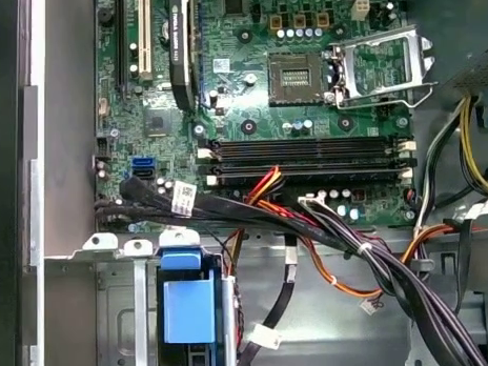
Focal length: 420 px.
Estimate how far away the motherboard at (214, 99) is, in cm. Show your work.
Actual size ≈ 22.9 cm
Edge pixels: (97, 99), (395, 99)
Size in the image = 395 - 97 = 298 px
Depth = focal length · actual size / size in the image = 420 · 22.9 / 298 = 32.3 cm
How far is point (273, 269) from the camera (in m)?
0.33
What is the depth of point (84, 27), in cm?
31.6
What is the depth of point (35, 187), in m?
0.17
